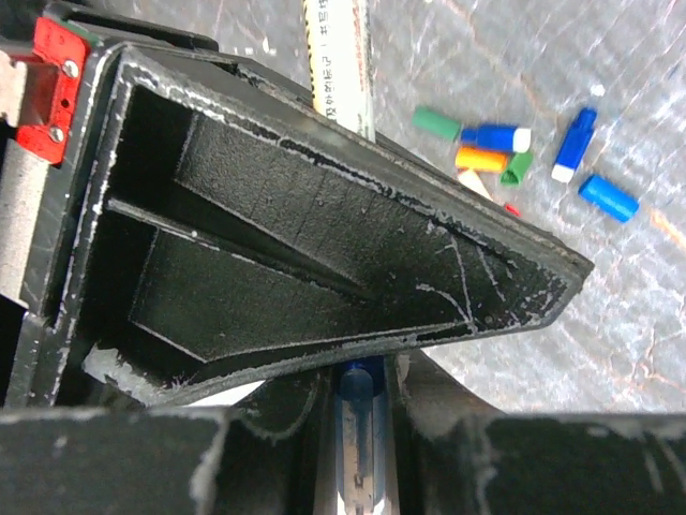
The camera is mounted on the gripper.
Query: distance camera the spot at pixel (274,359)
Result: About 93 mm from the camera.
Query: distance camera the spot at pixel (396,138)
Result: About 321 mm from the camera.
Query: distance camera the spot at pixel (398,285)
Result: About 86 mm from the camera.
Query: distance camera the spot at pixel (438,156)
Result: About 310 mm from the camera.
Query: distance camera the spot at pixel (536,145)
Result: About 271 mm from the camera.
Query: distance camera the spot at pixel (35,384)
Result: About 94 mm from the camera.
